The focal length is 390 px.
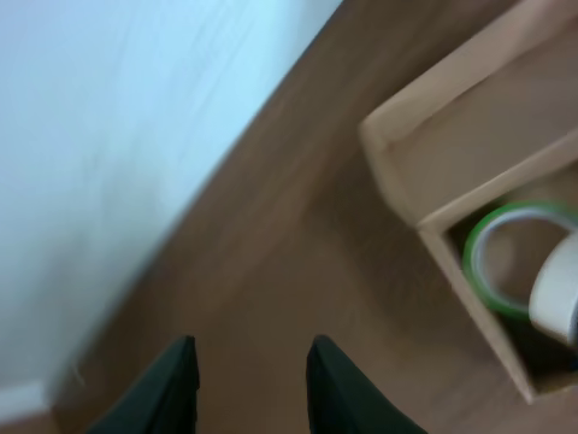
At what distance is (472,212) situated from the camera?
1.120 ft

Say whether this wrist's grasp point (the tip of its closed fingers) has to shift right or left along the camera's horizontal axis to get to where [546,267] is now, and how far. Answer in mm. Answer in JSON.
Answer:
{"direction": "right", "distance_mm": 171}

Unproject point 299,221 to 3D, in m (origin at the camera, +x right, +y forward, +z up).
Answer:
(0.011, 0.475, -0.005)

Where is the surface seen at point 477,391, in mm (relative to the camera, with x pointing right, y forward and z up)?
(167, 358, -155)

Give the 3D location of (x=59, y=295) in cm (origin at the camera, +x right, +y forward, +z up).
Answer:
(-33.8, 54.9, -11.6)

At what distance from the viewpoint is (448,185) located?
0.307 meters

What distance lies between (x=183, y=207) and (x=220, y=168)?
87mm

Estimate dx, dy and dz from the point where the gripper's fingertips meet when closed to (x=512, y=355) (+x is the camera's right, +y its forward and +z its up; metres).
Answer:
(0.155, 0.173, -0.057)

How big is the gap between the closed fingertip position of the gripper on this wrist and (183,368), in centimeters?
2.4

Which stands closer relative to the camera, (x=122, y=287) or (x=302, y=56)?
(x=302, y=56)

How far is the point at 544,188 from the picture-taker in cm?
35.2

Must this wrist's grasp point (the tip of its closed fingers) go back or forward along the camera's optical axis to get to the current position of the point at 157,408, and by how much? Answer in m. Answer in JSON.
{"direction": "back", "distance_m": 0.036}

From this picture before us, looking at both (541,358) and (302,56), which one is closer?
(541,358)

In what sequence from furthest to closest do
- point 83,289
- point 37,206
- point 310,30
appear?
point 83,289, point 310,30, point 37,206

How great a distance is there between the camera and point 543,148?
265 mm

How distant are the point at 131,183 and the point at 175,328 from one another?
21.8 cm

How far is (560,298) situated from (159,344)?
49.9cm

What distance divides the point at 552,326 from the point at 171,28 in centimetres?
39.6

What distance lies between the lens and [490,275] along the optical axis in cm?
36.1

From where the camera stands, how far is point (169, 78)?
1.352ft

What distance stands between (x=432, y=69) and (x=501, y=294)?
214 mm

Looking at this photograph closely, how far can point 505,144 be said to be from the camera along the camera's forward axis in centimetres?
29.1

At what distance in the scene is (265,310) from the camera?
0.482 meters

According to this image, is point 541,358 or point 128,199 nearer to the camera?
point 541,358

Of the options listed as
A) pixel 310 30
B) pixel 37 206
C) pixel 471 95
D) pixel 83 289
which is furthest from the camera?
pixel 83 289

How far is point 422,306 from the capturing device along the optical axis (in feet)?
1.283

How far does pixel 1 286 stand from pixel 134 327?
7.84 inches
